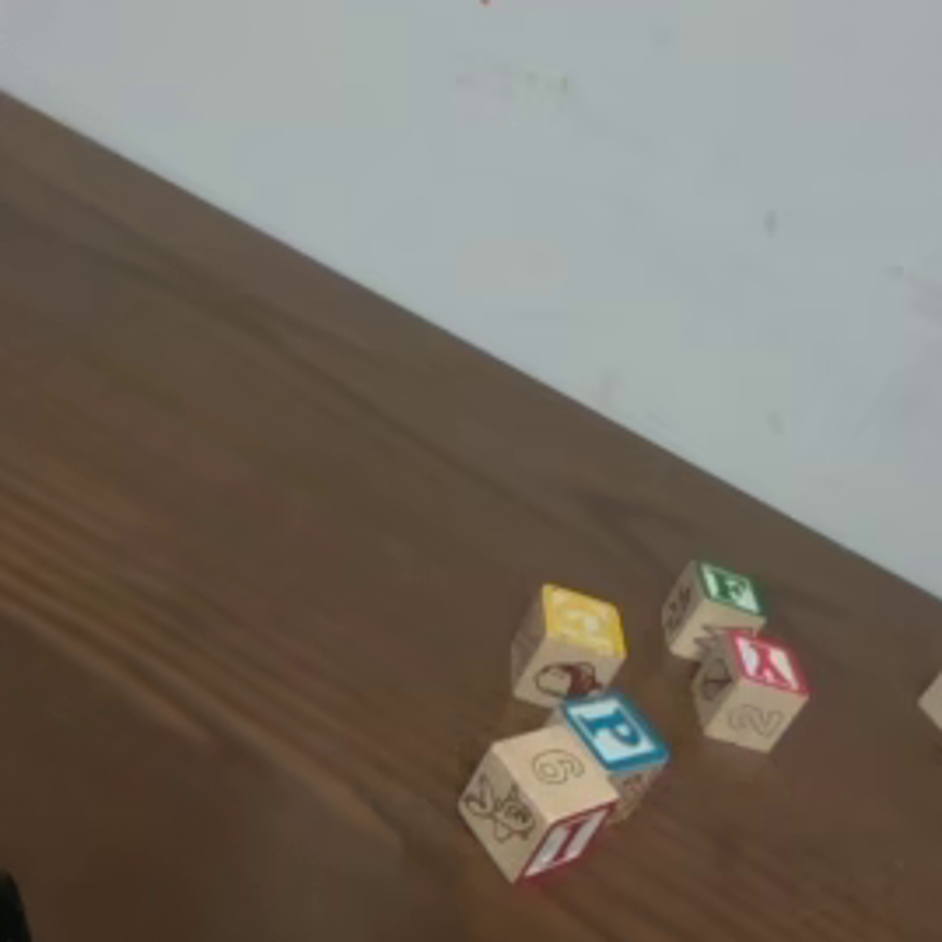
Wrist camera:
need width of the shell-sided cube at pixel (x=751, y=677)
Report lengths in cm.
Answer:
4.2 centimeters
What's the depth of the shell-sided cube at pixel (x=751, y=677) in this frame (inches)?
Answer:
16.4 inches
